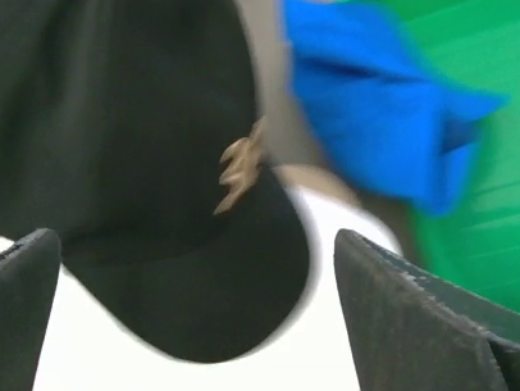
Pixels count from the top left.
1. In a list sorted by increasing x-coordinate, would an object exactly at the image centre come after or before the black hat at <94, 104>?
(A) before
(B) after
B
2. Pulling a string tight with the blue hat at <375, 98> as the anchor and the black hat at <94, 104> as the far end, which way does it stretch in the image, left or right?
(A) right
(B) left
B
